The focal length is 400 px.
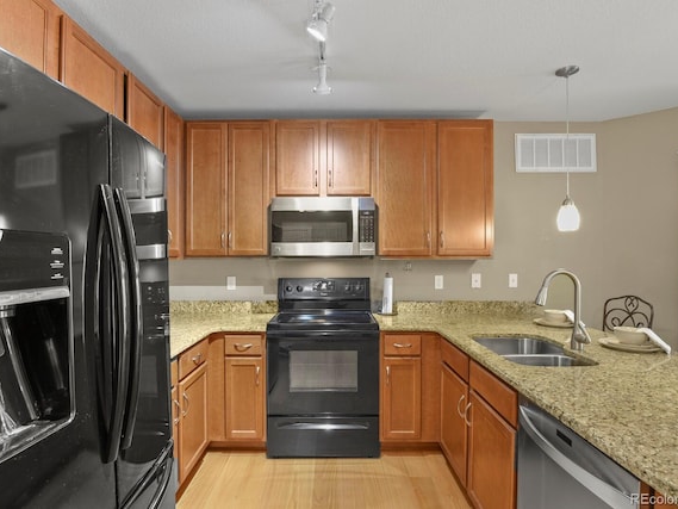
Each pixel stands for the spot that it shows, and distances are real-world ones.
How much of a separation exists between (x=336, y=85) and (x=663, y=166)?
8.75ft

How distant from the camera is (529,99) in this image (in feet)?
9.59

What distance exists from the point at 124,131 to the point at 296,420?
7.10ft

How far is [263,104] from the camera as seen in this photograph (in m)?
2.90

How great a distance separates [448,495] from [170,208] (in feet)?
8.21

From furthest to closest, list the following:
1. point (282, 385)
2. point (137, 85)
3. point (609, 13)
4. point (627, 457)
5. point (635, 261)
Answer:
point (635, 261) → point (282, 385) → point (137, 85) → point (609, 13) → point (627, 457)

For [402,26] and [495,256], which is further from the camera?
[495,256]

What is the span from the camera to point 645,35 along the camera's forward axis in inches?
81.6

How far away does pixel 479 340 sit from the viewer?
2454 mm

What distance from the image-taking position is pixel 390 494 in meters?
2.33

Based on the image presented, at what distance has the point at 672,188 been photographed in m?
3.22

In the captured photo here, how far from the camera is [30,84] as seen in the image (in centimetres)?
75

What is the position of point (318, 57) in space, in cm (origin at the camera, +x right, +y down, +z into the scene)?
(-11, -109, 224)

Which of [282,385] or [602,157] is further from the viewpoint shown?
[602,157]

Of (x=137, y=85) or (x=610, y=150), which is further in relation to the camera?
(x=610, y=150)

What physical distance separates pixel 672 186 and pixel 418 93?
7.15 feet

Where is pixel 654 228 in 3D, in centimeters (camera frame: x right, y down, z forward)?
(252, -21, 330)

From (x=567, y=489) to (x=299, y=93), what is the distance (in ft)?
8.26

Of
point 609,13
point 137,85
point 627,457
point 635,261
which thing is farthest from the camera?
point 635,261

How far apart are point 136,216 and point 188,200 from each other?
77.5 inches

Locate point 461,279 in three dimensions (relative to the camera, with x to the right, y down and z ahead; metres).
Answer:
(1.02, 0.21, 3.41)

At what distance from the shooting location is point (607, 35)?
2075mm

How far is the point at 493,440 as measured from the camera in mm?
1829
